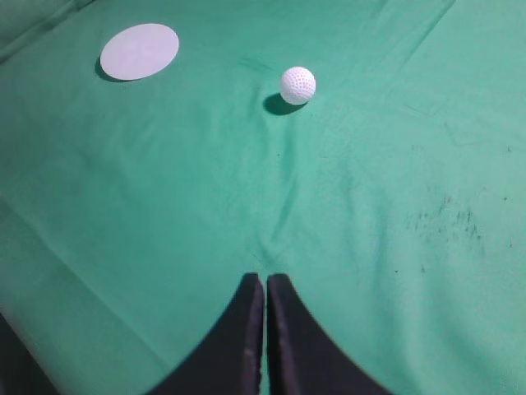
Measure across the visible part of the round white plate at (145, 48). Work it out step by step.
True span ≈ 12.1 cm
Opposite edges: (100, 64), (177, 39)
Span in the image = √((177 − 100)² + (64 − 39)²) = 81 px
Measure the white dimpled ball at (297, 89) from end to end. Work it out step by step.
True span ≈ 4.0 cm
Opposite edges: (297, 67), (297, 104)
Span in the image = 104 − 67 = 37 px
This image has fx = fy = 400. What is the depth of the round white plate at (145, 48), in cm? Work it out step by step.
Depth = focal length × true span / span in the image = 400 × 12.1 / 81 = 59.8 cm
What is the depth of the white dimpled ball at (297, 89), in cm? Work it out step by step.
Depth = focal length × true span / span in the image = 400 × 4.0 / 37 = 43.2 cm
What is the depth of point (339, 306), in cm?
30.5
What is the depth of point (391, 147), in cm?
38.8
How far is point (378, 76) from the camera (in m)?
0.456
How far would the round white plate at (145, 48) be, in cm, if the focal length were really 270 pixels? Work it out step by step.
Depth = focal length × true span / span in the image = 270 × 12.1 / 81 = 40.3 cm
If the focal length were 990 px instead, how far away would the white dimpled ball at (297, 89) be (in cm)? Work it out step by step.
Depth = focal length × true span / span in the image = 990 × 4.0 / 37 = 107.0 cm
